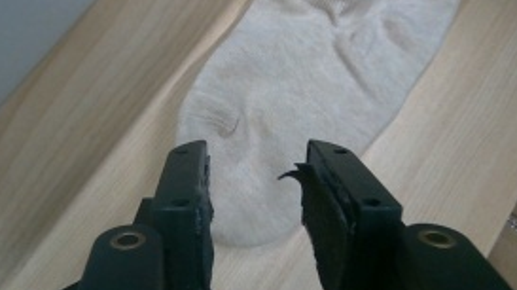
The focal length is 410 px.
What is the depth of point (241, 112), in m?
0.184
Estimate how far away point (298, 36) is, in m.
0.193
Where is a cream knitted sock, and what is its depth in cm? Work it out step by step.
Pixel: (309, 74)
Endpoints: (238, 25), (382, 130)
Size in the image = √((382 − 238)² + (130 − 25)²) = 178 px
Real size ≈ 8.5 cm
Distance from the camera = focal length × real size ÷ size in the image = 410 × 8.5 ÷ 178 = 19.6 cm
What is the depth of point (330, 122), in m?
0.193
